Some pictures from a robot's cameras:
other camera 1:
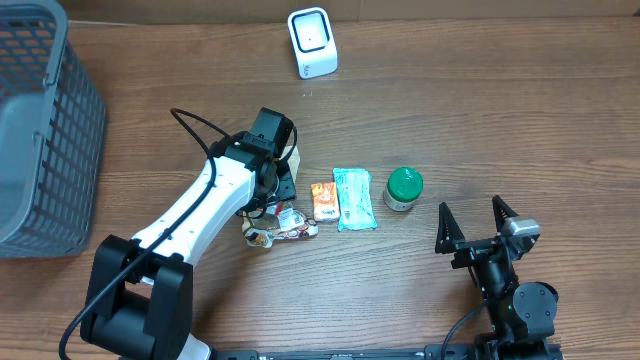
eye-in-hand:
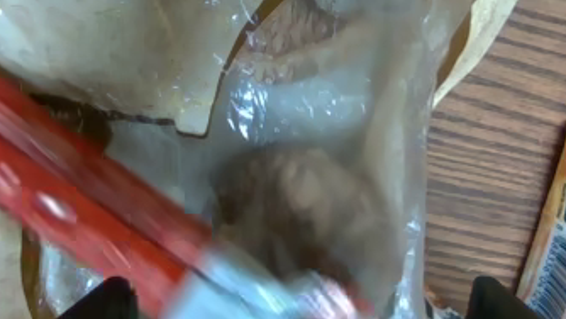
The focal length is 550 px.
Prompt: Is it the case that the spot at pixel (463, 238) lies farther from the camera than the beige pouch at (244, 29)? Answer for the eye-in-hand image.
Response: Yes

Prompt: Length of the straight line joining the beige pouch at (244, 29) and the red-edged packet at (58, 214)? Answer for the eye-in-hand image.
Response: 55 mm

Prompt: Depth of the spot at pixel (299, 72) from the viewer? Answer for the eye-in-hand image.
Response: 110 mm

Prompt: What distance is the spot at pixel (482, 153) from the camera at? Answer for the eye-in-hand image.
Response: 151 mm

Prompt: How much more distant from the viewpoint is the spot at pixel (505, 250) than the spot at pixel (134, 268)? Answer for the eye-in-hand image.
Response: 47 mm

